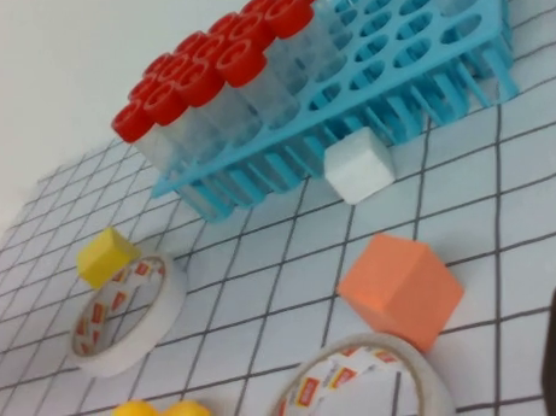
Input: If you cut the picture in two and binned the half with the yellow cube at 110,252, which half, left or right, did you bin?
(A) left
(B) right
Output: A
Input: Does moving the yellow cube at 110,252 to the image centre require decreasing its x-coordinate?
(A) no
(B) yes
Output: A
